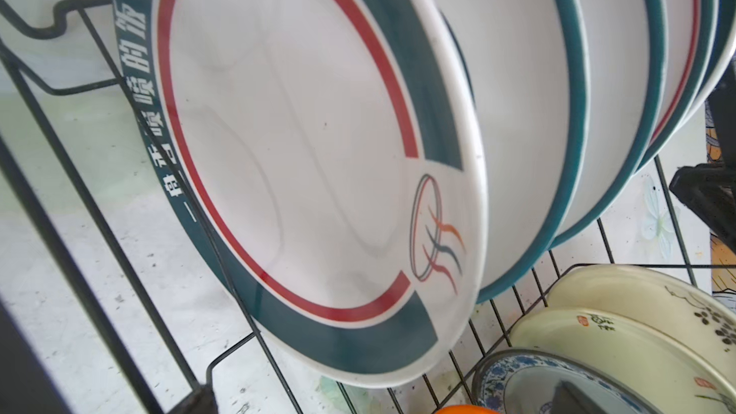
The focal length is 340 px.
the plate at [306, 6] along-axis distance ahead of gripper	33 mm.
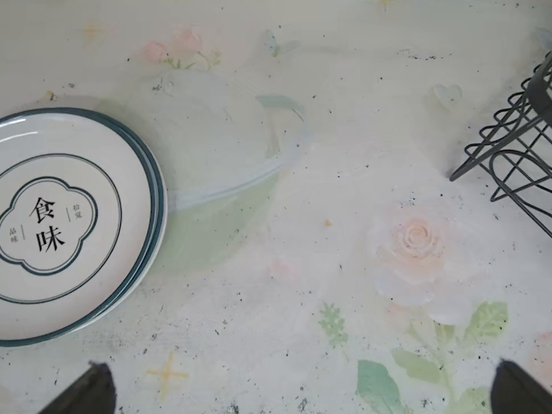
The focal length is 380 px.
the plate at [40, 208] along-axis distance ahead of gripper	216 mm.
